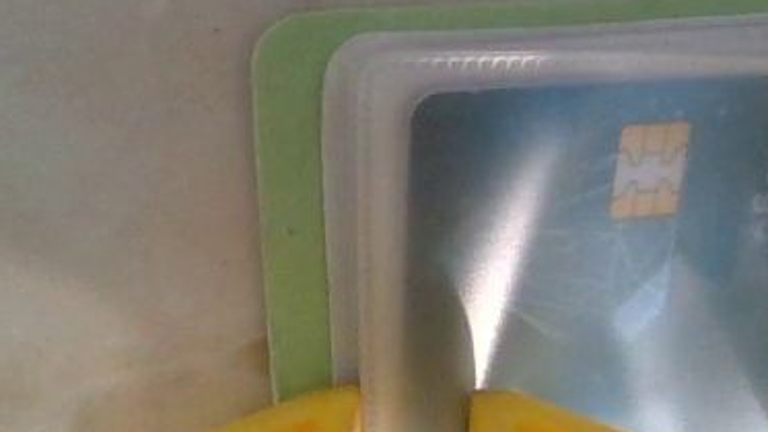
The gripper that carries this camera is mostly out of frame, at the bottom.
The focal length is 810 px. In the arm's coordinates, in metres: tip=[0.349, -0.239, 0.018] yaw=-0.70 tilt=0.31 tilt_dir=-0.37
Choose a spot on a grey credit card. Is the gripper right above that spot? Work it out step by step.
Grey credit card: pixel (622, 249)
Where the gripper would land: (417, 429)
Gap right in the image ≈ 0.023 m
Gap up in the image ≈ 0.021 m
Image right, in the arm's axes = (cos(yaw), sin(yaw)) = (cos(-0.70), sin(-0.70)) = (0.765, -0.644)
Image up, in the arm's axes = (-sin(yaw), cos(yaw)) = (0.644, 0.765)
Move = gap right × image right + gap up × image up = 0.023 × (0.765, -0.644) + 0.021 × (0.644, 0.765) = (0.031, 0.001) m
New position = tip + move = (0.349, -0.239) + (0.031, 0.001) = (0.380, -0.238) m
Distance to move = √(0.031² + 0.001²) = 0.031 m
Lined up (within 0.02 m)? 0.031 ≥ 0.02, so no
